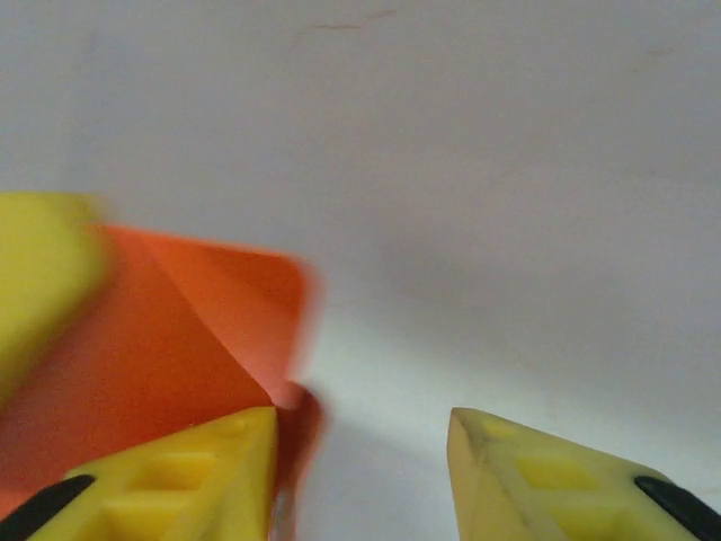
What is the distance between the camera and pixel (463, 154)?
22.0 centimeters
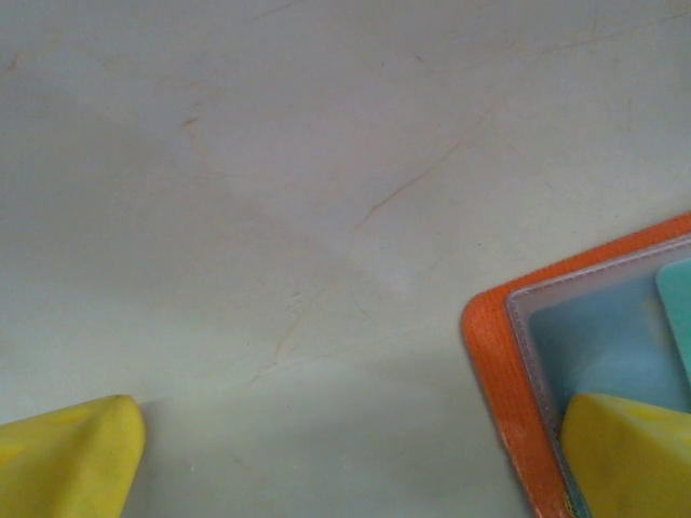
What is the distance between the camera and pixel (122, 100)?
9.5 centimeters
